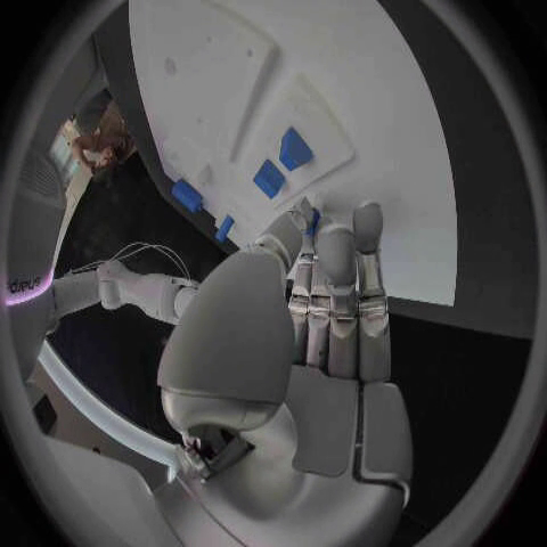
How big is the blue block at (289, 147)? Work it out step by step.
Real span ≈ 1.9 cm
Edges: (282, 138), (304, 165)
Span in the image = √((304 − 282)² + (165 − 138)²) = 35 px
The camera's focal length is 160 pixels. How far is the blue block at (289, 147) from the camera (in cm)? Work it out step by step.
Distance = focal length × real span / span in the image = 160 × 1.9 / 35 = 8.7 cm
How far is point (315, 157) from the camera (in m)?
0.090
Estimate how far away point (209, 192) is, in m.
0.241
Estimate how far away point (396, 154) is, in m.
0.062
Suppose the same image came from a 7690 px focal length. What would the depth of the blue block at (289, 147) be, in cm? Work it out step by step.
Distance = focal length × real span / span in the image = 7690 × 1.9 / 35 = 417.5 cm
